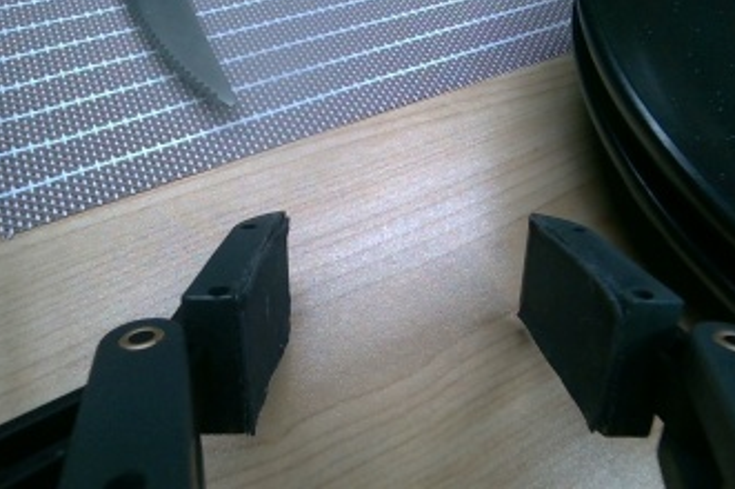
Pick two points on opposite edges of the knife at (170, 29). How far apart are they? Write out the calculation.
Physical size ≈ 1.7 cm
Endpoints: (148, 42), (194, 16)
Apparent size = √((194 − 148)² + (42 − 16)²) = 53 px
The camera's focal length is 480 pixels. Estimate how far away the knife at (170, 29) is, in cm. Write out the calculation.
Distance = focal length × physical size ÷ apparent size = 480 × 1.7 ÷ 53 = 15.4 cm
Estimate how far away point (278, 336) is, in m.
0.089
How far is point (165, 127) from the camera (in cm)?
13.2
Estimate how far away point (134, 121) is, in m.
0.132
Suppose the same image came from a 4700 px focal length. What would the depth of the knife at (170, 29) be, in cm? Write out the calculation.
Distance = focal length × physical size ÷ apparent size = 4700 × 1.7 ÷ 53 = 150.8 cm
